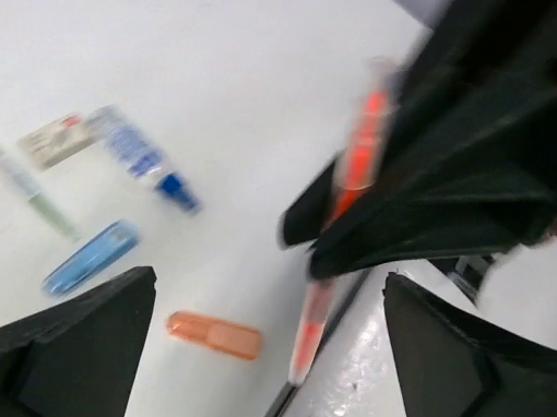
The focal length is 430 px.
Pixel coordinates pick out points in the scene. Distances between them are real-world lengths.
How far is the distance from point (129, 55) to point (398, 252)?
43.5 centimetres

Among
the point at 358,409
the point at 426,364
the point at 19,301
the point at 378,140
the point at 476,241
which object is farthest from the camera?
the point at 358,409

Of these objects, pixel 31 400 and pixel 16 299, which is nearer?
pixel 31 400

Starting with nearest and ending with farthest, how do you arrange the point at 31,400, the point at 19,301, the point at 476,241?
the point at 31,400, the point at 476,241, the point at 19,301

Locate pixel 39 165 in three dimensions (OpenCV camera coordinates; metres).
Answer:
(-0.222, -0.040, 0.401)

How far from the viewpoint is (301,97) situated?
0.53m

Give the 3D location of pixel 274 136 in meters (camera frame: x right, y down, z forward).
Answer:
(-0.004, -0.081, 0.495)

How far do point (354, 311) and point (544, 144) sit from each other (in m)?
0.34

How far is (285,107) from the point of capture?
1.696 ft

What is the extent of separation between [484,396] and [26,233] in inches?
15.61

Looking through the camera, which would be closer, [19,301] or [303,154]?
[19,301]

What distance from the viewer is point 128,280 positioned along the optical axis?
12.9 cm

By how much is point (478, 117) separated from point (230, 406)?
33.9 centimetres

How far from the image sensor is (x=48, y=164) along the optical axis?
397mm

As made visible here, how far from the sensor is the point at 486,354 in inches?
2.92

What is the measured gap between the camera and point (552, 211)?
136mm

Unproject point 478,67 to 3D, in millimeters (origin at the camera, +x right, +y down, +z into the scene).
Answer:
(56, -39, 120)

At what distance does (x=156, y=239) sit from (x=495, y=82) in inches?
13.72

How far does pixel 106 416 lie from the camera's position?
4.28 inches

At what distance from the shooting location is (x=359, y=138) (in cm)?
12.2

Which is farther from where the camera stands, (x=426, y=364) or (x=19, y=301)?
(x=19, y=301)

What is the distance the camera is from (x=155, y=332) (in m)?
0.37

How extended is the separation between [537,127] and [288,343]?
328 millimetres
